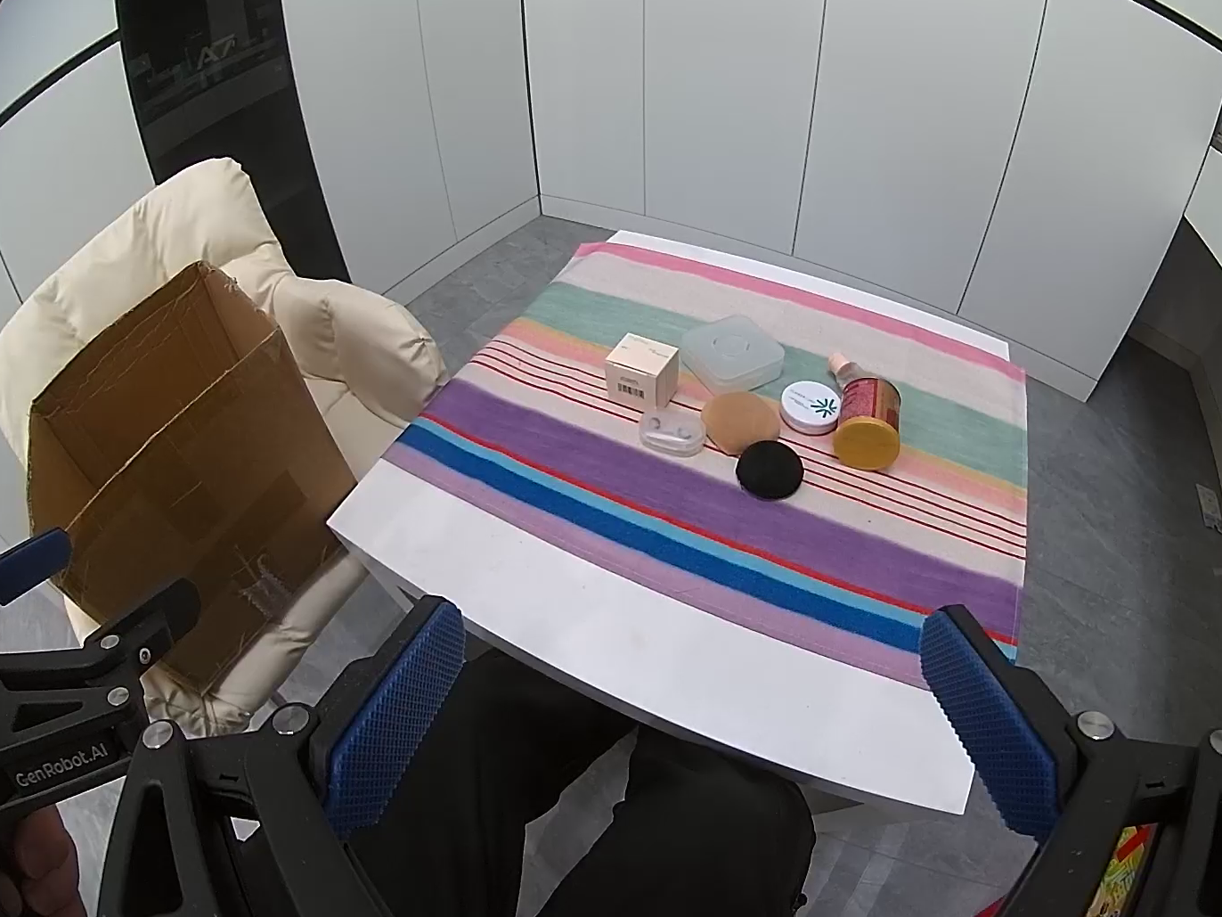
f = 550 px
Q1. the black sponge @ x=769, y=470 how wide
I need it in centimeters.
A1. Around 5.6 centimeters, I'd say.

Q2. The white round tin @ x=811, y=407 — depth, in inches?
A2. Around 19.1 inches.

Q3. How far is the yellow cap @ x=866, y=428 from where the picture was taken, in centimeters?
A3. About 42.6 centimeters from the camera.

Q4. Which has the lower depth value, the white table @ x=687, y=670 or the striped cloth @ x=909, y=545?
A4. Going with the white table.

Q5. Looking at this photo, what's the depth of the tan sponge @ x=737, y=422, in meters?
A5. Close to 0.471 meters.

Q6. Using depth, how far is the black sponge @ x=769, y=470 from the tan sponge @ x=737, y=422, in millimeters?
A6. The distance is about 53 millimeters.

